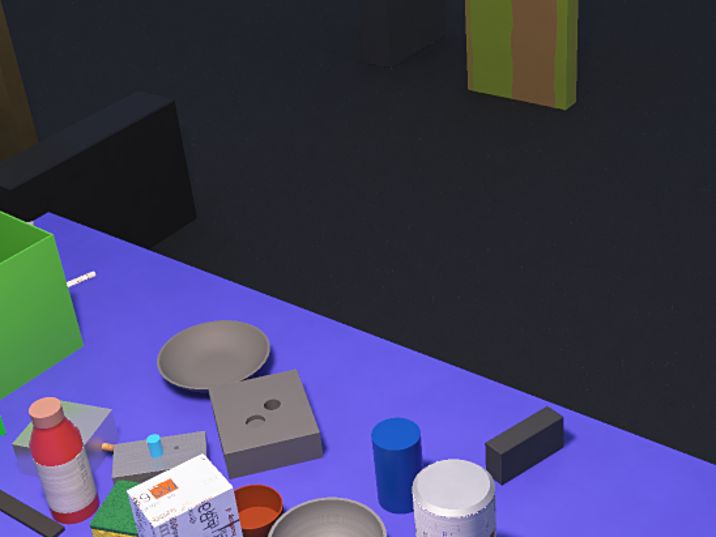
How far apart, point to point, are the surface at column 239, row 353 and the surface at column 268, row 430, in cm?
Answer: 18
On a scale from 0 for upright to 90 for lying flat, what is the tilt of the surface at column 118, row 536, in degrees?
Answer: 2
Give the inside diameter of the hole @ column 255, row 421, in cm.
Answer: 2
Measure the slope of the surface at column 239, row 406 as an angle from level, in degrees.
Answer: 0
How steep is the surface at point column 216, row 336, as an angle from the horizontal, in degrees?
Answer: 42
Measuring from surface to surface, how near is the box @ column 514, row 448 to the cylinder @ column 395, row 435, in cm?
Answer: 6
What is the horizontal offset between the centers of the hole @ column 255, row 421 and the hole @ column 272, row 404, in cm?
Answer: 3
